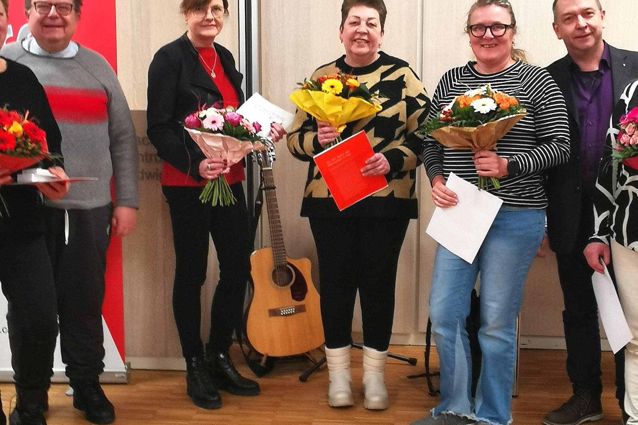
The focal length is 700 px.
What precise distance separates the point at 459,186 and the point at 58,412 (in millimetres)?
2035

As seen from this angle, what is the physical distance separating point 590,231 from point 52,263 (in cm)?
221

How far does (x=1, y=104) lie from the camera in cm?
241

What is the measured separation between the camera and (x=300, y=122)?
3.03 m

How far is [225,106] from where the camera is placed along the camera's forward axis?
316cm

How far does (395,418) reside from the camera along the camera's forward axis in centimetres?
305

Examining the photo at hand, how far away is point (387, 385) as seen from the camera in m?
3.46

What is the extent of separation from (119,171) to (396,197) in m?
1.23

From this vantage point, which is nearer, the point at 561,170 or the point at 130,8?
the point at 561,170

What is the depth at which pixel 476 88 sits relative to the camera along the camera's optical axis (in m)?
2.64

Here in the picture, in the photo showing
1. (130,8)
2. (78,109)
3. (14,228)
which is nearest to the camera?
(14,228)

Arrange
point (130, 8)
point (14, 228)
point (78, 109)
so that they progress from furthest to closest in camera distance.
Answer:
point (130, 8) > point (78, 109) > point (14, 228)

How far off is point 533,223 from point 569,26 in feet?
2.66

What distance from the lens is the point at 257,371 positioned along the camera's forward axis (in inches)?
141

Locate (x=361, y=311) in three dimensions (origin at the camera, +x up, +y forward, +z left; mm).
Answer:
(-468, 3330, -203)

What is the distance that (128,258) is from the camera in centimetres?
362

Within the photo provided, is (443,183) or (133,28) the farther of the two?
(133,28)

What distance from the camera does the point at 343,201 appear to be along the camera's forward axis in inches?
112

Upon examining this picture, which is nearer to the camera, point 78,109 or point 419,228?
point 78,109

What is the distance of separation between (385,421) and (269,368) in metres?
0.81

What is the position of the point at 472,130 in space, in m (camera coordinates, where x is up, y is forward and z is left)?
(0.29, 2.42, -0.54)

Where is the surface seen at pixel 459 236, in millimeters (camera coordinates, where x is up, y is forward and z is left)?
(-91, 2682, -540)

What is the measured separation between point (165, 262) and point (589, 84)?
7.19 feet
